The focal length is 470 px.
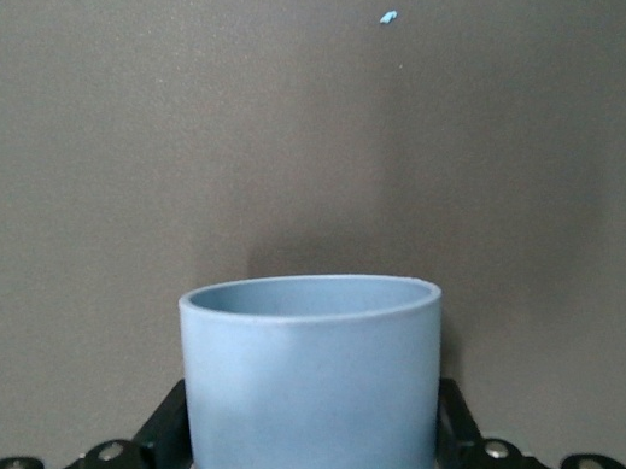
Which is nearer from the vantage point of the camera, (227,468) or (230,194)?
(227,468)

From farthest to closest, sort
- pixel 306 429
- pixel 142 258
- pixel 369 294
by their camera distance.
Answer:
pixel 142 258 → pixel 369 294 → pixel 306 429

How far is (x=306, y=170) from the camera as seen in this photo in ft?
0.609

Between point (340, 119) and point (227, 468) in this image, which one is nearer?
point (227, 468)

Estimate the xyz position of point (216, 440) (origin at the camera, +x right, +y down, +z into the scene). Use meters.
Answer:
(-0.024, 0.052, 0.119)

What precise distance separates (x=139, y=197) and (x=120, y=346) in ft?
0.192

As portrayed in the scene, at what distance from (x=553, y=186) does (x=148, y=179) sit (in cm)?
16.1

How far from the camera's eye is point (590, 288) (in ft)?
0.584

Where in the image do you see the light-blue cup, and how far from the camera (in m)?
(311,399), 0.109 m

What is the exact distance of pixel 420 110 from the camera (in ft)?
0.609

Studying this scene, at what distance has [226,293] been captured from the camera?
161 mm

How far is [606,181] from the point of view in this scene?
0.593 feet

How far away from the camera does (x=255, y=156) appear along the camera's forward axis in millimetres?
187

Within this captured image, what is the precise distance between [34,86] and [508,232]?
19.8 centimetres

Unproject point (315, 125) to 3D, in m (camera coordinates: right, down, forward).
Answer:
(0.001, -0.043, 0.187)

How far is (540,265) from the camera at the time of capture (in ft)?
0.589

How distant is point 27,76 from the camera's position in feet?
0.631

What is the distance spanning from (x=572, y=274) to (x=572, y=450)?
68 millimetres
